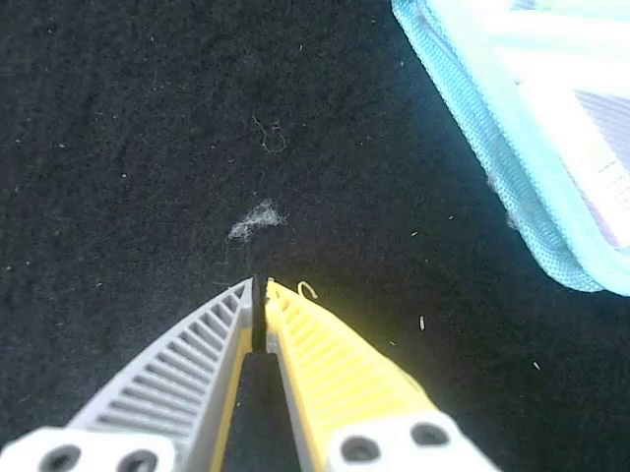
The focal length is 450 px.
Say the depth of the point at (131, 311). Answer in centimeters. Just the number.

17.3

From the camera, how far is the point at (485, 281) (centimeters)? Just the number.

18.3

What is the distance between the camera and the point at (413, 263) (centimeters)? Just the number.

18.2

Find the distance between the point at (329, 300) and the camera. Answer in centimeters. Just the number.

17.8

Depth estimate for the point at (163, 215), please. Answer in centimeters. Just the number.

17.9

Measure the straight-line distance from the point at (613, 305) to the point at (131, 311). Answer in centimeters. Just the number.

19.4

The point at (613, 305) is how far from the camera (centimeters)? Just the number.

18.5

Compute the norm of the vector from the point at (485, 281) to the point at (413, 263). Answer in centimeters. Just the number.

3.0

